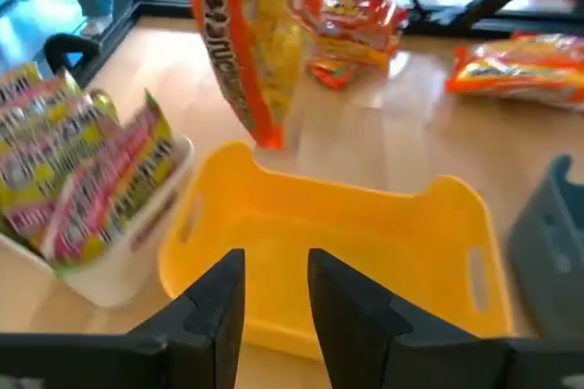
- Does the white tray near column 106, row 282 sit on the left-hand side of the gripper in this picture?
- yes
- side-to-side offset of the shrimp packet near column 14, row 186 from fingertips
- 16.7cm left or so.
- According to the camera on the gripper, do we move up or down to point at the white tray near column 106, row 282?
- Down, in its own frame.
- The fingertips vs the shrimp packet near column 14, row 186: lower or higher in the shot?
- In the shot, the fingertips appear lower than the shrimp packet near column 14, row 186.
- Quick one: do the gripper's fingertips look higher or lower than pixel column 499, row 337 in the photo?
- In the photo, the gripper's fingertips appear higher than pixel column 499, row 337.
